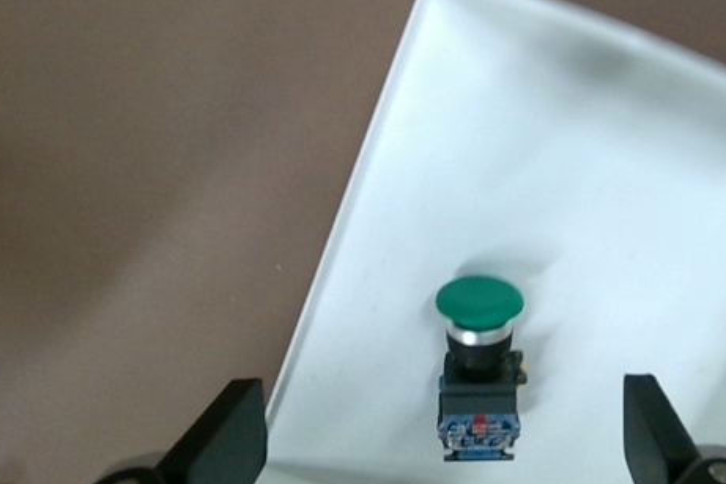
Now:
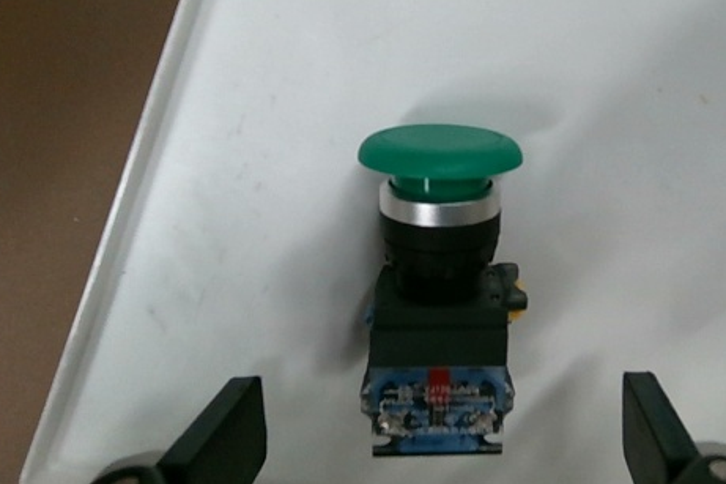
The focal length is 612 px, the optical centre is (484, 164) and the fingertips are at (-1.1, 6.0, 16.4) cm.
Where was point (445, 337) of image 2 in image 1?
[482, 399]
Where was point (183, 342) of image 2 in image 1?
[330, 395]
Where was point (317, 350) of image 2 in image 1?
[408, 399]
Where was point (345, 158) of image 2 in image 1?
[423, 291]
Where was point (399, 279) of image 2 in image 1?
[457, 367]
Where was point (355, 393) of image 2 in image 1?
[433, 427]
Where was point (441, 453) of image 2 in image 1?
[481, 459]
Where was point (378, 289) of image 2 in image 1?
[445, 368]
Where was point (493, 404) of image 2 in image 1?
[509, 433]
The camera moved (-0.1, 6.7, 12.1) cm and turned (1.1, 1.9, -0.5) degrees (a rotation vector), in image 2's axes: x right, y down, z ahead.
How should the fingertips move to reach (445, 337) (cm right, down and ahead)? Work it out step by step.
Match in image 1: (482, 399)
Lens distortion: small
Corrected for the turn = (482, 399) rotated by (-1.1, -1.9, 0.5) degrees = (459, 413)
Disparity in y = 413 - 337 = 76 px
Pixels from centre = 413 - 164 = 249 px
Depth = (focal length * move down - pixels from centre * move ahead) / disparity = (612 * 6.7 - 249 * 12.1) / 76 = (4100.4 - 3012.9) / 76 = 1087.5 / 76 = 14.3 cm
Right of the camera = (x - centre x) * depth / focal length = (445 - 484) * 14.3 / 612 = -0.9 cm
Down from the camera = (y - centre y) * depth / focal length = (337 - 164) * 14.3 / 612 = 4.0 cm
From the fingertips = (right, down, depth) - fingertips = (-0.9, 4.0, 14.3) - (-1.1, 6.0, 16.4) = (0.2, -2.0, -2.1) cm
Between the fingers? no
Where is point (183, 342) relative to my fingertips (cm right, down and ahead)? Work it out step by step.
Match in image 1: (330, 395)
Lens distortion: small
Corrected for the turn = (330, 395) rotated by (-1.1, -1.9, 0.5) degrees = (305, 409)
Disparity in x = 305 - 183 = 122 px
Pixels from centre = 305 - 484 = -179 px
Depth = (focal length * move right - pixels from centre * move ahead) / disparity = (612 * (-0.1) - (-179) * 12.1) / 122 = (-61.2 - (-2165.9)) / 122 = 2104.7 / 122 = 17.3 cm
Right of the camera = (x - centre x) * depth / focal length = (183 - 484) * 17.3 / 612 = -8.5 cm
Down from the camera = (y - centre y) * depth / focal length = (342 - 164) * 17.3 / 612 = 5.0 cm
From the fingertips = (right, down, depth) - fingertips = (-8.5, 5.0, 17.3) - (-1.1, 6.0, 16.4) = (-7.4, -1.0, 0.9) cm
Between the fingers? no
